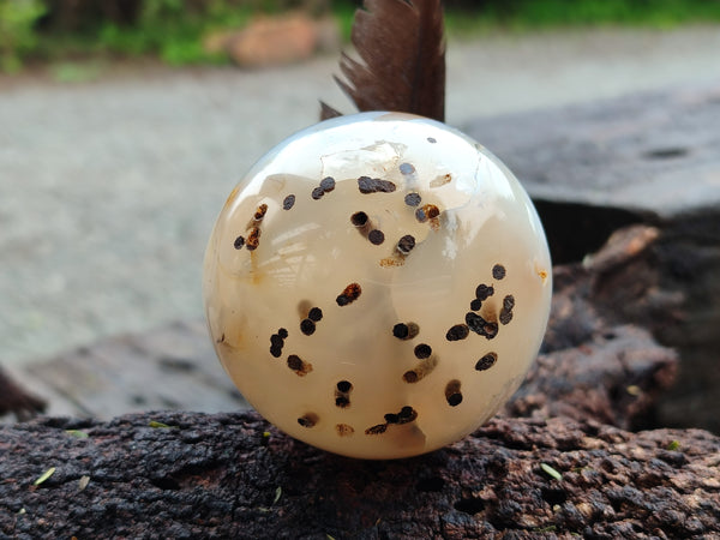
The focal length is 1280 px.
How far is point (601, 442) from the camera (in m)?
0.27
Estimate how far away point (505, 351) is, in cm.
24.0
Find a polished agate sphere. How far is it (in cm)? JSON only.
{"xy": [377, 286], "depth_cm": 22.9}
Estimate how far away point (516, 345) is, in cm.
24.2
